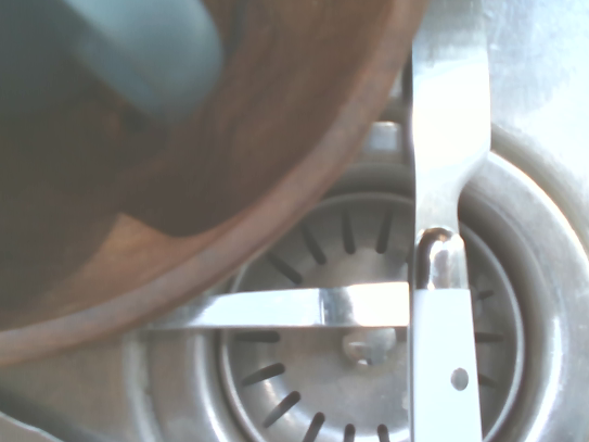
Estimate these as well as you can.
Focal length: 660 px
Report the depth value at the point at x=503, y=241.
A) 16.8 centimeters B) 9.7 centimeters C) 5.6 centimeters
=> A
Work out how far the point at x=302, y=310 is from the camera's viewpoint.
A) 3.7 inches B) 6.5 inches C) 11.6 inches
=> B
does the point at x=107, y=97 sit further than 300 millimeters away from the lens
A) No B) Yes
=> A
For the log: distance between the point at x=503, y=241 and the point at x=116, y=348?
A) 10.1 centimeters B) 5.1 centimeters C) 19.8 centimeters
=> A
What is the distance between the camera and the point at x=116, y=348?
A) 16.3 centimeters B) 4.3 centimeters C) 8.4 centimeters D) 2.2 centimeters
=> A
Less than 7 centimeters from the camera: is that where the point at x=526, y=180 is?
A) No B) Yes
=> A
